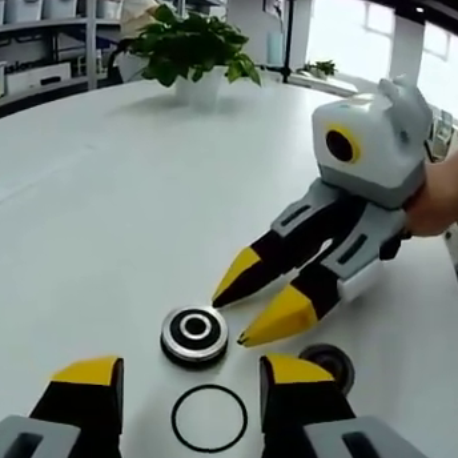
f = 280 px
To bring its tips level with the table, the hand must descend 2.1 inches.
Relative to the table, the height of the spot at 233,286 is 0.9 inches.
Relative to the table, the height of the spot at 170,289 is 0.0 inches.
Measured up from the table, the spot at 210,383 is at 0.0 inches.
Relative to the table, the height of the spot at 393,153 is 5.2 inches.
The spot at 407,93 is 6.7 inches above the table.
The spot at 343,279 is 2.5 inches above the table.
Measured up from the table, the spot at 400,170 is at 4.8 inches.
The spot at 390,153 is 5.1 inches above the table.
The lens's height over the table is 6.7 inches.
